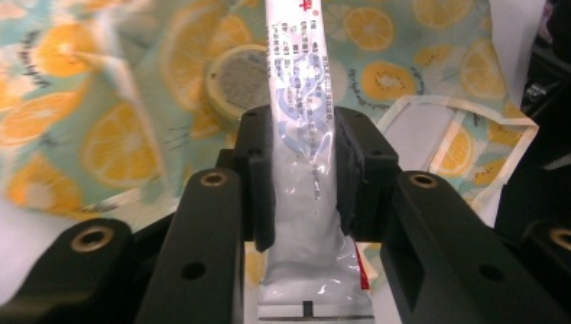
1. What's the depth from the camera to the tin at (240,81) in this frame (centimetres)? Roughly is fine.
21 cm
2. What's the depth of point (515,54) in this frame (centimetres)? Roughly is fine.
31 cm
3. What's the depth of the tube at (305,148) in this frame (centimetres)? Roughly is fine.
10 cm
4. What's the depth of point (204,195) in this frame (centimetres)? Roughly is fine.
7 cm
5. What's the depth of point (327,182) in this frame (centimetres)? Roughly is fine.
10 cm
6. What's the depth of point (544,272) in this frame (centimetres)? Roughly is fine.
6 cm
